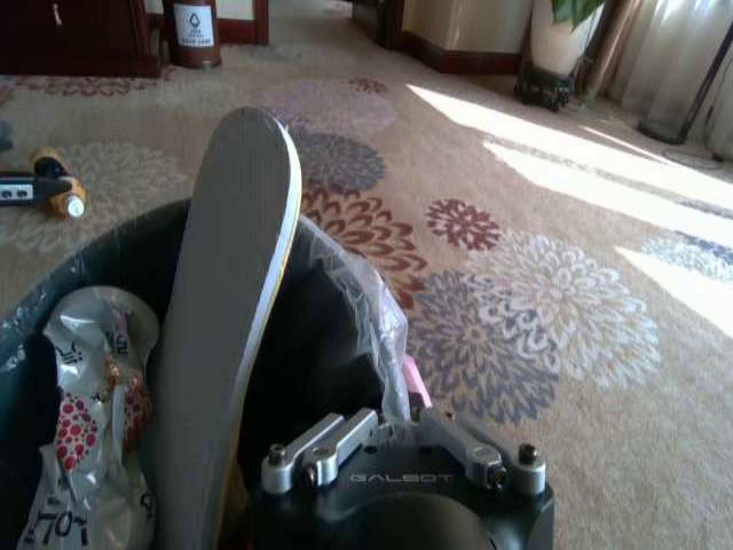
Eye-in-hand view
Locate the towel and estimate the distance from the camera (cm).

This photo doesn't show any towel.

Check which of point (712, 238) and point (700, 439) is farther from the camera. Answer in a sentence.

It's point (712, 238).

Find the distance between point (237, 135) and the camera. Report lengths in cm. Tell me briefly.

20.2 cm or so.

